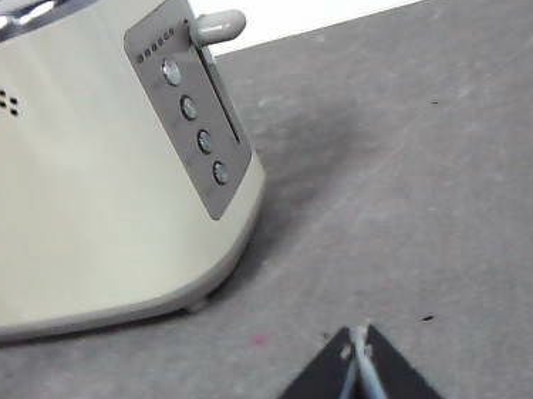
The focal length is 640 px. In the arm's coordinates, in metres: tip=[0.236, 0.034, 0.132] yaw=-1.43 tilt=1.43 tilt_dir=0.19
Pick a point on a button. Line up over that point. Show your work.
Button: at (171, 71)
Where the gripper would land: below the picture
Offset right in the picture ≈ -0.101 m
Offset up in the picture ≈ 0.237 m
Picture right, in the arm's axes = (cos(yaw), sin(yaw)) = (cos(-1.43), sin(-1.43)) = (0.140, -0.990)
Picture up, in the arm's axes = (-sin(yaw), cos(yaw)) = (0.990, 0.140)
Move = offset right · picture right + offset up · picture up = -0.101 · (0.140, -0.990) + 0.237 · (0.990, 0.140) = (0.220, 0.133) m
Goal = tip + move = (0.236, 0.034) + (0.220, 0.133) = (0.456, 0.167) m
Length of the move = √(0.220² + 0.133²) = 0.257 m
Lined up already (within 0.02 m)? 0.257 ≥ 0.02, so no
